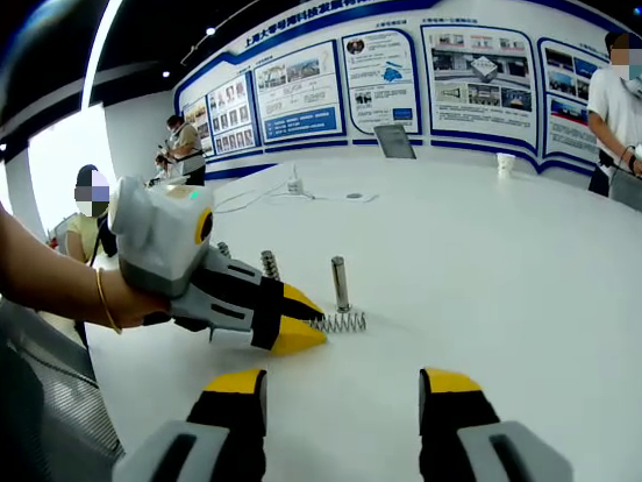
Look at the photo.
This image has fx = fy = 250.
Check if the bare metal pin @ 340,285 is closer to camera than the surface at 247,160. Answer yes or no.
yes
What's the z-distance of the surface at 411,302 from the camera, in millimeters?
roughly 231 millimeters
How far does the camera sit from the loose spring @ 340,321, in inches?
roughly 8.6 inches
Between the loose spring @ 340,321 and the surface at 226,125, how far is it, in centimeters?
roughly 374.5 centimeters
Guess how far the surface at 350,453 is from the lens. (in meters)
roughly 0.111 meters
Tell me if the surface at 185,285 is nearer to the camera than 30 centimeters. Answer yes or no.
yes
